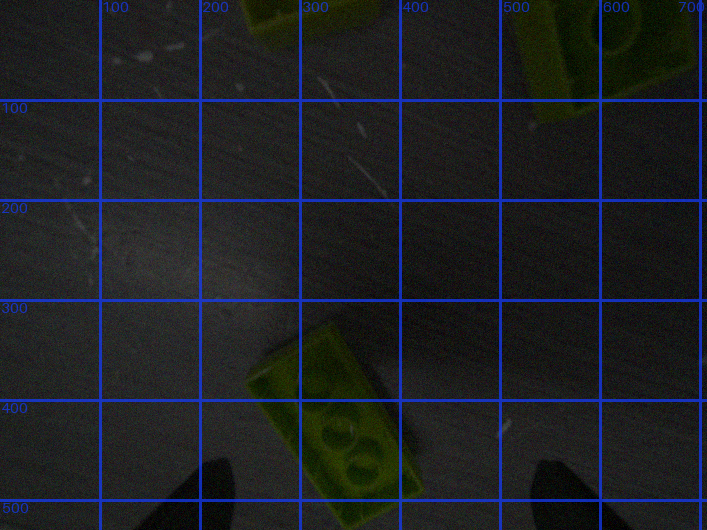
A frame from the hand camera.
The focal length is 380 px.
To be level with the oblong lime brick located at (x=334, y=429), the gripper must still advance 3 centimetres.
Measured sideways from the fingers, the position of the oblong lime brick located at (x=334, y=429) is 2 centimetres to the left.
